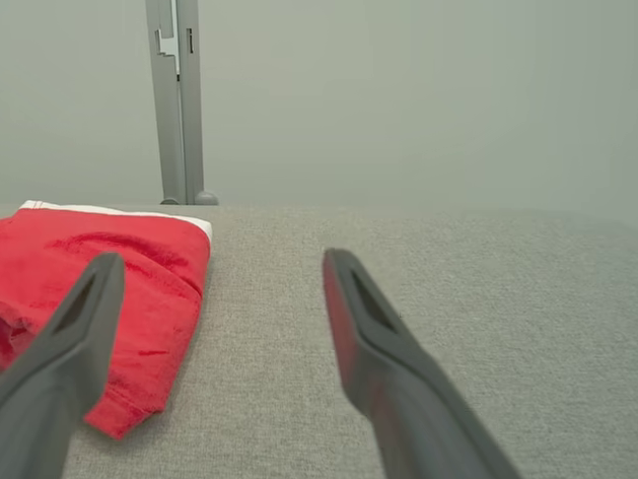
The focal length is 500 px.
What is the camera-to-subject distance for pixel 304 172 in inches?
32.74

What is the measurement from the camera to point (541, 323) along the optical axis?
1.183 feet

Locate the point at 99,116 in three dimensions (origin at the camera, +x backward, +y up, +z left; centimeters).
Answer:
(-73.5, 19.5, 34.1)

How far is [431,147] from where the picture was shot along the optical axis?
833 millimetres

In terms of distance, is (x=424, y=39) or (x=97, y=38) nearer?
(x=97, y=38)

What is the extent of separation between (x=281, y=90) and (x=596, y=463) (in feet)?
2.051

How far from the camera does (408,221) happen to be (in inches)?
19.37

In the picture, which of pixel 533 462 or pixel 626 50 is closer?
pixel 533 462

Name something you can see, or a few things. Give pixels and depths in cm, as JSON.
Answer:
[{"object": "garment", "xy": [1, 279], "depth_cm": 24.6}]

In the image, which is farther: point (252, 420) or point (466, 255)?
point (466, 255)

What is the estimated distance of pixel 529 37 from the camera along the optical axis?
0.770m

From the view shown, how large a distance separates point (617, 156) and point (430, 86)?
317mm

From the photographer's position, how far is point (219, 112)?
2.522ft

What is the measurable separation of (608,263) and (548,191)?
0.469 m

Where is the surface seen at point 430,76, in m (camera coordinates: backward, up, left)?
(-0.781, 0.239, -0.160)

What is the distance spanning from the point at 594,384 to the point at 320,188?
577 millimetres

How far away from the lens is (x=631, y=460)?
0.893 ft

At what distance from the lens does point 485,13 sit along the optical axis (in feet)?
2.450
